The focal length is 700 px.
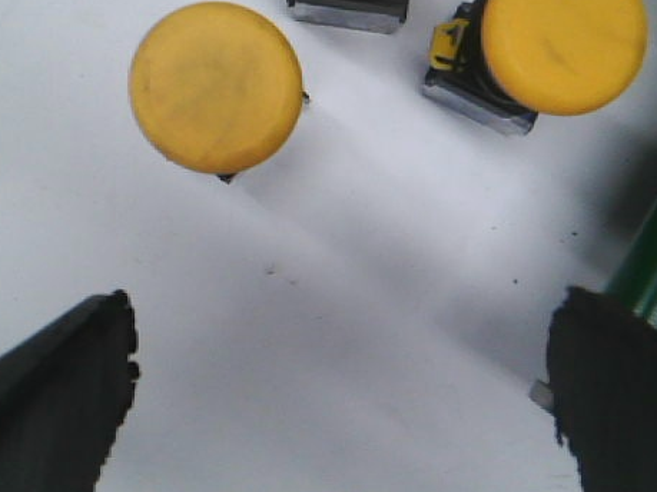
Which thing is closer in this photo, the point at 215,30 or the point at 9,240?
the point at 215,30

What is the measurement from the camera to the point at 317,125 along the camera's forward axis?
0.747 ft

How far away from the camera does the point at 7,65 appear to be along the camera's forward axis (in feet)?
0.73

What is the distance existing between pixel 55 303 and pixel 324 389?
0.295 ft

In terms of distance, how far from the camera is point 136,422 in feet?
0.76

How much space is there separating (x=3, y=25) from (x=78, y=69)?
27 millimetres

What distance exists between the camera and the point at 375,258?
0.23 metres

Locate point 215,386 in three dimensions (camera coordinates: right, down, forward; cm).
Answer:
(-3.6, 4.5, 23.3)

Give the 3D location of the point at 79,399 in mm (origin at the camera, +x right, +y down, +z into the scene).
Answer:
(-32, 20, 96)

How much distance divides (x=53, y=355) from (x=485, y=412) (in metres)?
0.17

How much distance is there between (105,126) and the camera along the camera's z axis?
0.736 feet

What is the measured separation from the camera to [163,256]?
22.8 cm

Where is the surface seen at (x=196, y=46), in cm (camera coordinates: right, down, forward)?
(-2.9, -4.4, 15.1)

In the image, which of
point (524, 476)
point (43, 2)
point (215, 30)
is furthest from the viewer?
point (524, 476)

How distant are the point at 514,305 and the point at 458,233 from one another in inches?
1.19

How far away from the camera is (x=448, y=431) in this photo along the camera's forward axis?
0.780 feet

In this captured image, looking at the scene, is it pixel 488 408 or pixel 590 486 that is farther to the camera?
pixel 488 408

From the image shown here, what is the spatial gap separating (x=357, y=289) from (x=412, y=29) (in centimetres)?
8.8

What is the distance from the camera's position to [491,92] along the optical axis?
0.613 ft

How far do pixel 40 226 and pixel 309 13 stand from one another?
0.355 feet

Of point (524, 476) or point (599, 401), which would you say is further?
point (524, 476)

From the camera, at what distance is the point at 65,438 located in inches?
3.62

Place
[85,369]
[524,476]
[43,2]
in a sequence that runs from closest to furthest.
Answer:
[85,369]
[43,2]
[524,476]
